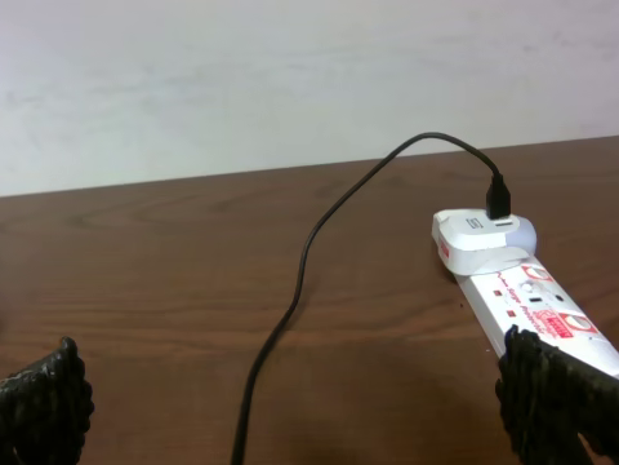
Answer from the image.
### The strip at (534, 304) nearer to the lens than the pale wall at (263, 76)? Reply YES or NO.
YES

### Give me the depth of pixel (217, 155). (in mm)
I'd say 599 mm.

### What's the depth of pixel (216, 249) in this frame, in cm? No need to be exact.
Maybe 45 cm.

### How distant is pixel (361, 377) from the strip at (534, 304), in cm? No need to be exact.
Estimated: 13 cm.

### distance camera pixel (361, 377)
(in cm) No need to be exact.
Around 29 cm.

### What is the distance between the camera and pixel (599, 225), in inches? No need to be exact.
That's 16 in.

